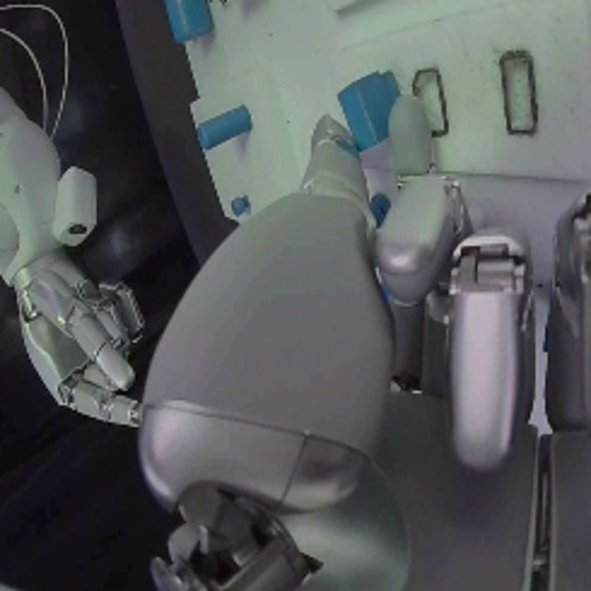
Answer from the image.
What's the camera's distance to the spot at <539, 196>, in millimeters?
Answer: 100 millimeters
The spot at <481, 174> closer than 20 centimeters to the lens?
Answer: Yes
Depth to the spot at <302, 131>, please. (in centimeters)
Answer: 19.6 centimeters
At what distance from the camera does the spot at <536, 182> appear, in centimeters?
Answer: 9.8 centimeters
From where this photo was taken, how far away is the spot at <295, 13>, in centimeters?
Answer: 15.2 centimeters
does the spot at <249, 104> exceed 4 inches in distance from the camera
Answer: Yes
